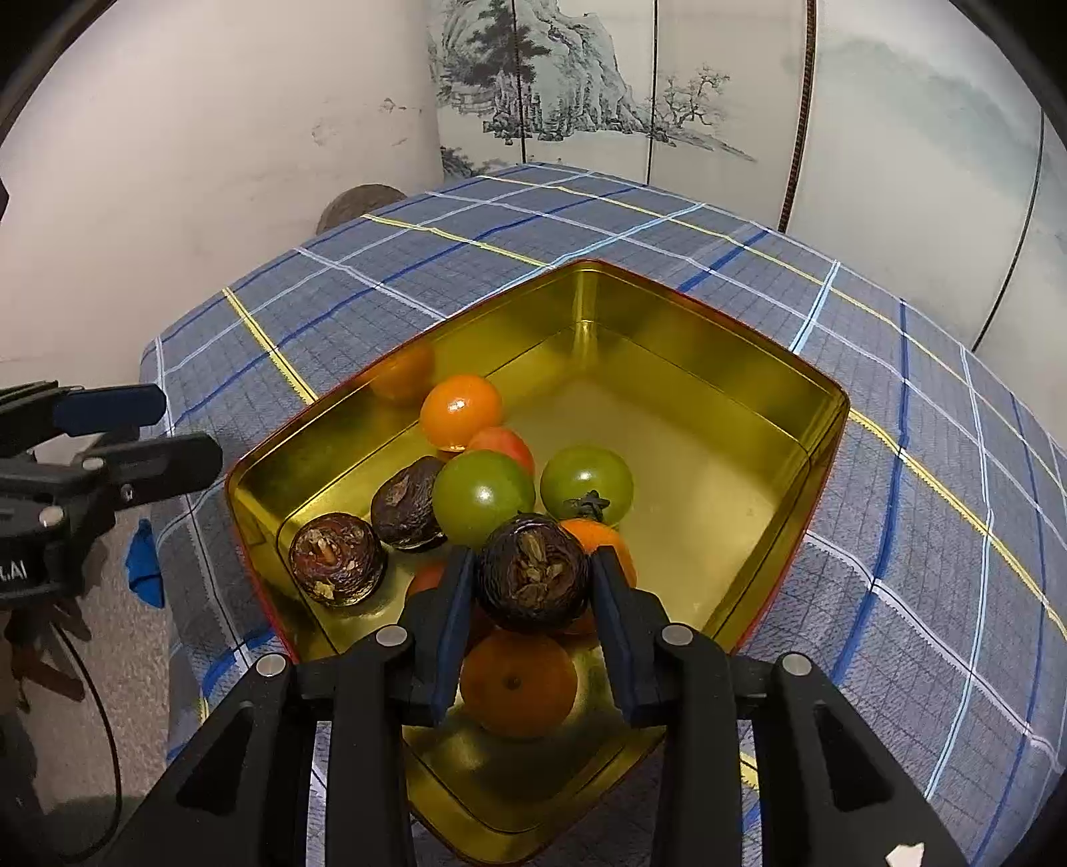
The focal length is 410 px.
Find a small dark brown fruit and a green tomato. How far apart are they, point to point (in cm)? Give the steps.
Small dark brown fruit: at (401, 507), depth: about 15.1 cm
Green tomato: at (479, 489), depth: about 13.2 cm
Offset across the image: about 3.4 cm
Depth offset = 15.1 - 13.2 = 1.9 cm
Total distance = sqrt(offset across the image^2 + depth offset^2) = sqrt(3.4^2 + 1.9^2) = 3.9 cm
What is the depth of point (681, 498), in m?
0.181
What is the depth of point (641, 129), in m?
0.860
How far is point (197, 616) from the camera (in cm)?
14.2
